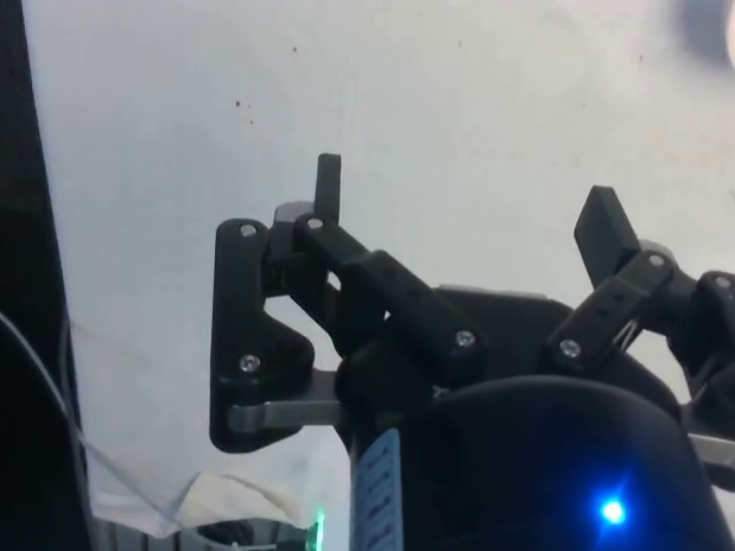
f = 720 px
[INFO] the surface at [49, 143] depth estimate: 566 millimetres
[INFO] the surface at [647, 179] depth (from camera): 568 millimetres
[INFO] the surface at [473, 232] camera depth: 605 millimetres
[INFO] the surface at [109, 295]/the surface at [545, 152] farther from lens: the surface at [109, 295]
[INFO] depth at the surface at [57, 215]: 609 millimetres
